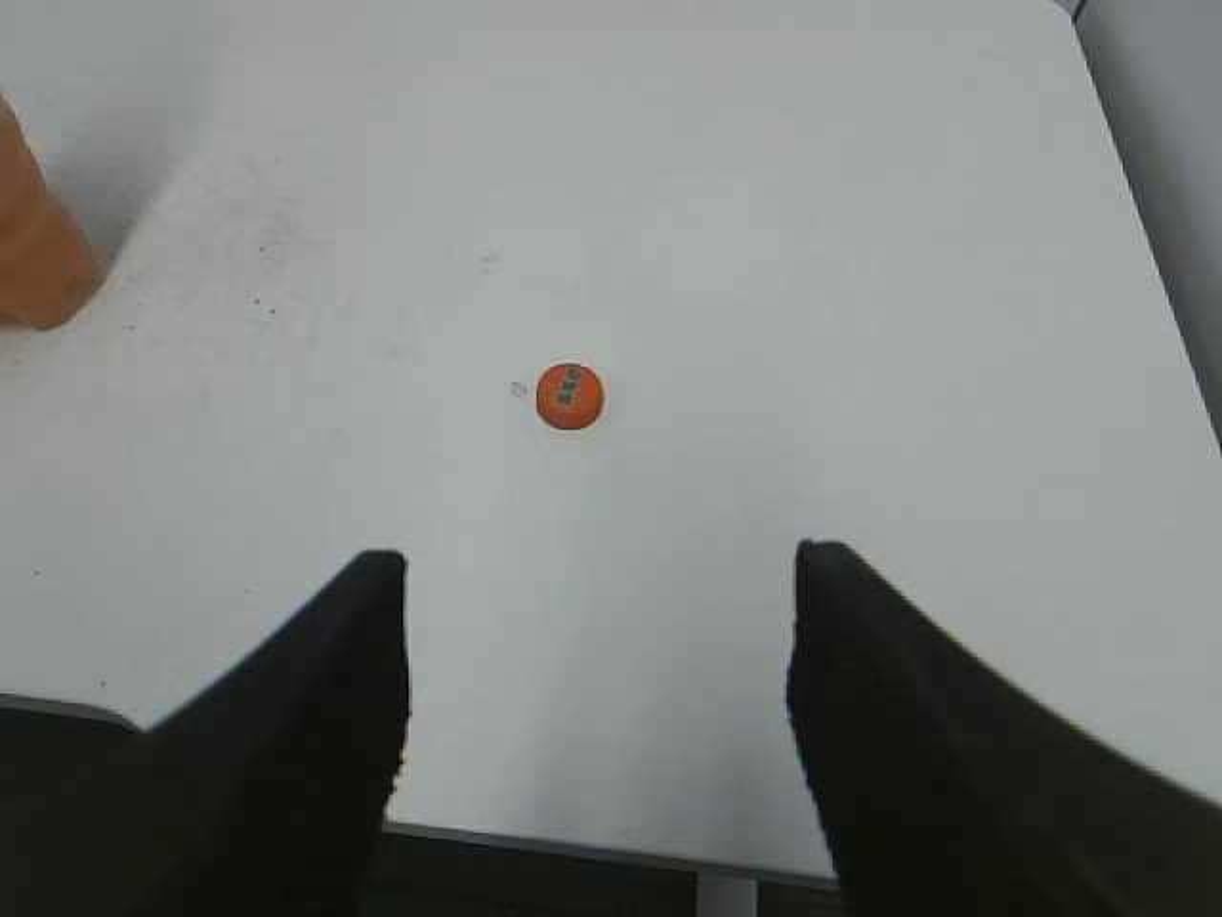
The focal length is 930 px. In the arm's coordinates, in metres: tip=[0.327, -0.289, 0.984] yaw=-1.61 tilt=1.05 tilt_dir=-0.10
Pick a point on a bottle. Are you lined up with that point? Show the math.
Bottle: at (48, 266)
Where the gripper would land if it went straight down: (530, 904)
Error right in the image ≈ -0.214 m
Error up in the image ≈ 0.245 m
Image right, in the arm's axes = (cos(yaw), sin(yaw)) = (cos(-1.61), sin(-1.61)) = (-0.039, -0.999)
Image up, in the arm's axes = (-sin(yaw), cos(yaw)) = (0.999, -0.039)
Move = error right × image right + error up × image up = -0.214 × (-0.039, -0.999) + 0.245 × (0.999, -0.039) = (0.253, 0.204) m
Target = tip + move = (0.327, -0.289) + (0.253, 0.204) = (0.580, -0.085) m
Length of the move = √(0.253² + 0.204²) = 0.325 m
Lined up (within 0.02 m)? 0.325 ≥ 0.02, so no
